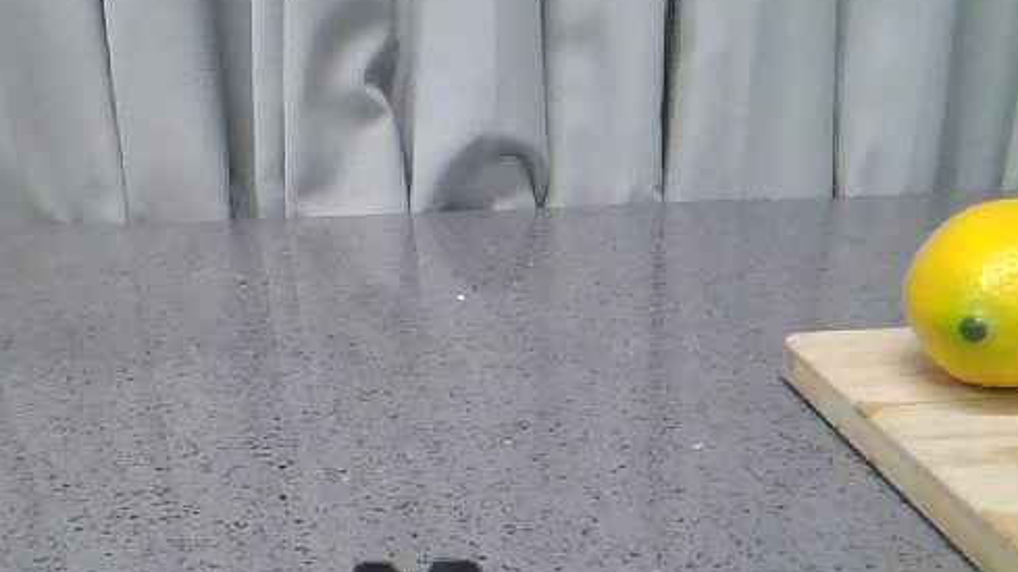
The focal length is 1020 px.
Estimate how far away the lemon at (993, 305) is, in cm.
35.3
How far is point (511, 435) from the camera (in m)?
0.384
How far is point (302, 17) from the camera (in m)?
0.680
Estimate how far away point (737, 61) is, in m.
0.697
